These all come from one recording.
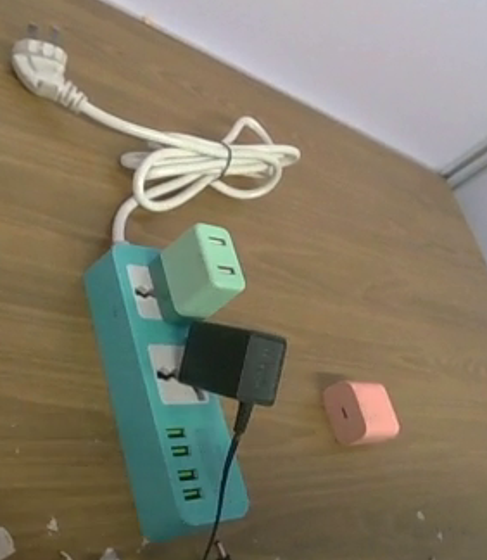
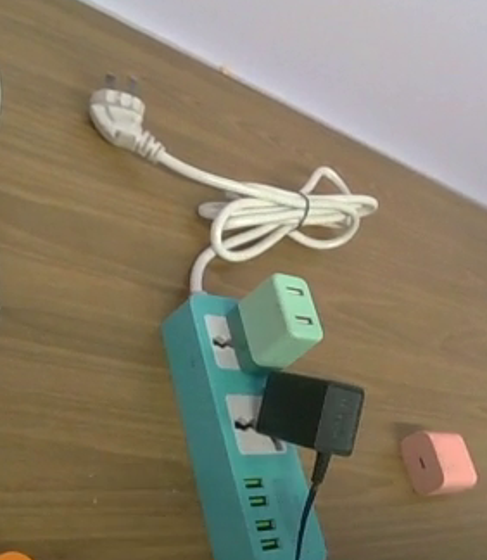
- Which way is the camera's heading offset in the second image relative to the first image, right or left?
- Left
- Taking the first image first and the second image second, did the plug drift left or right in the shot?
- Right
